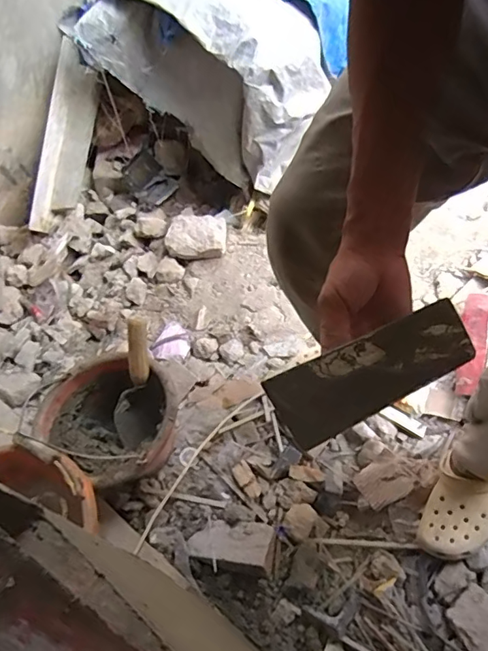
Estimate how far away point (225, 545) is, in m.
0.844
